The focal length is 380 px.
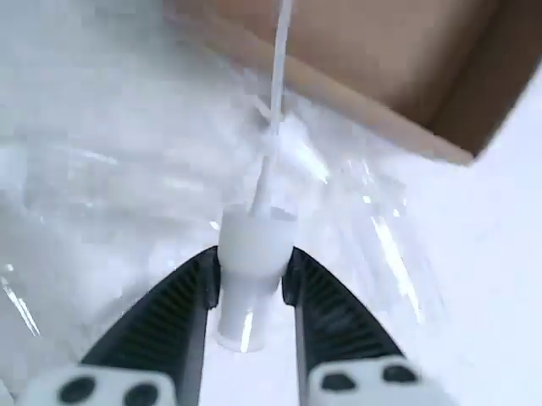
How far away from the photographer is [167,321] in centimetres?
9.4

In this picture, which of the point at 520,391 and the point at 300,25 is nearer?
the point at 300,25

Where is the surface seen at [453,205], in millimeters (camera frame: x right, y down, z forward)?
(101, 2, 224)

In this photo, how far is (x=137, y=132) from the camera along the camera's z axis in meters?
0.199

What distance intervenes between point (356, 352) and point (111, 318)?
0.184 metres

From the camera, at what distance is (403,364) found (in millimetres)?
80

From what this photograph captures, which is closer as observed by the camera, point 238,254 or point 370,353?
point 370,353

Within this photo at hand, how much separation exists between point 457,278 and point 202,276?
0.183m

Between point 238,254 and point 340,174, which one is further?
point 340,174

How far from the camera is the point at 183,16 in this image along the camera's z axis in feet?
0.613

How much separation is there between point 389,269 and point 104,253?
0.166 metres

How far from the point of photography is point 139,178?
8.06 inches

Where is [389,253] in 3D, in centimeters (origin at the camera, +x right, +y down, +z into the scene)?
(6.6, 3.0, 23.0)

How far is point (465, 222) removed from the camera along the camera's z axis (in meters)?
0.228

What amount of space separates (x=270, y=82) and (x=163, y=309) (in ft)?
0.450

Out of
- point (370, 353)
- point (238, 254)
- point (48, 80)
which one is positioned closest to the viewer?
point (370, 353)

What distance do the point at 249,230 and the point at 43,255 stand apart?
0.149 metres

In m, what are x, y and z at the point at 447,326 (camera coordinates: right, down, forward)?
(0.107, 0.079, 0.246)

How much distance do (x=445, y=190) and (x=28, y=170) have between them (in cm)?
22.8

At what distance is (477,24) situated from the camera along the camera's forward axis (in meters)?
0.201

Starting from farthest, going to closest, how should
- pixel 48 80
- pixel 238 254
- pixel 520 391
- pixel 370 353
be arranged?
pixel 520 391
pixel 48 80
pixel 238 254
pixel 370 353

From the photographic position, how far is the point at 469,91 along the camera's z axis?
19.2 cm

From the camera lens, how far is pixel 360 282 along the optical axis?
0.770ft
